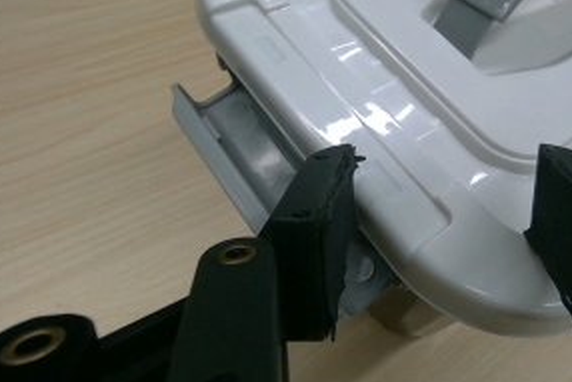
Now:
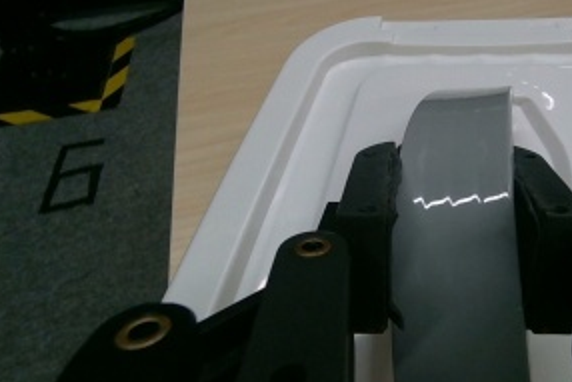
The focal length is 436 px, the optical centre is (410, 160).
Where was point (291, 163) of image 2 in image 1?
out of view
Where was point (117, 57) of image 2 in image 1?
out of view
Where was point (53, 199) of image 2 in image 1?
out of view
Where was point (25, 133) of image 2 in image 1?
out of view
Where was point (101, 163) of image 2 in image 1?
out of view
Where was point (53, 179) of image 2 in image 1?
out of view
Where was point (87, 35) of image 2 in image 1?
out of view
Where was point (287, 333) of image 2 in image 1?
on the gripper
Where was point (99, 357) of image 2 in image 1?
on the gripper
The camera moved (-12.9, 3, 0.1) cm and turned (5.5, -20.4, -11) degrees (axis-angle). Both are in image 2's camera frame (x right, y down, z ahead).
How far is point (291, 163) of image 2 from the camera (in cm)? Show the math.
Same point in image 1: out of view, so can't triangulate
Depth by eye ≈ 20.2 cm
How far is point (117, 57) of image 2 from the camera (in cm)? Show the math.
Same point in image 1: out of view, so can't triangulate
Depth by eye ≈ 126.7 cm
